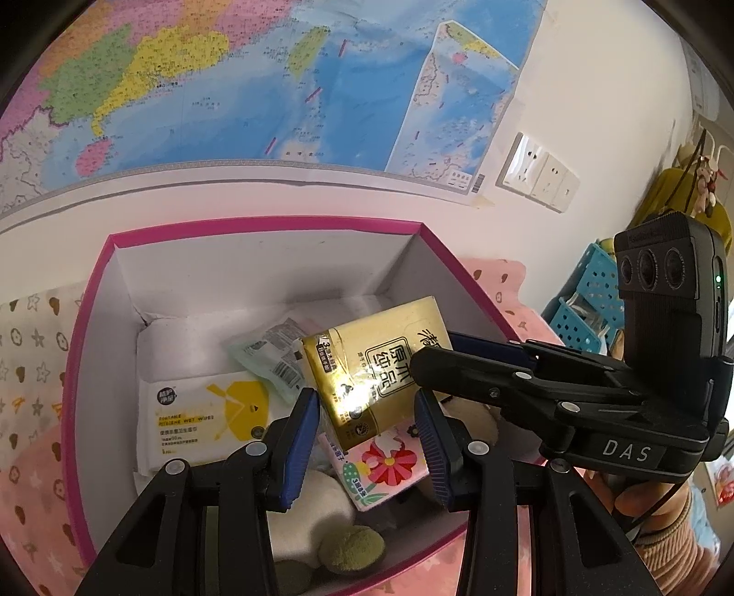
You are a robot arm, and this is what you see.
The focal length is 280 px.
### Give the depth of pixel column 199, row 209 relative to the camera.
around 20.3cm

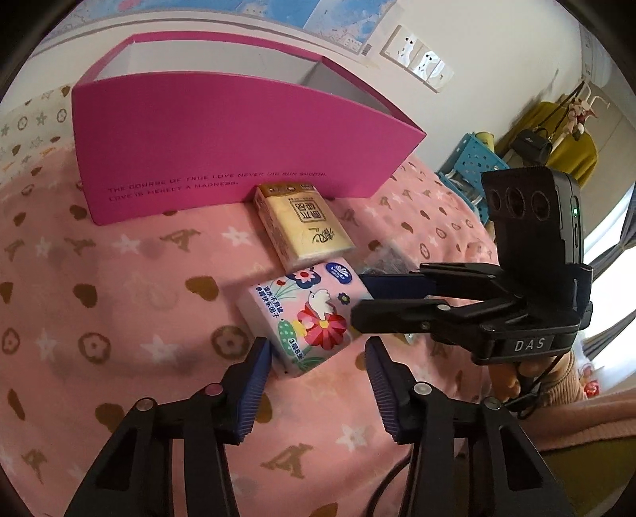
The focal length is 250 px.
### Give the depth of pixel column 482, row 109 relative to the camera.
around 56.9cm

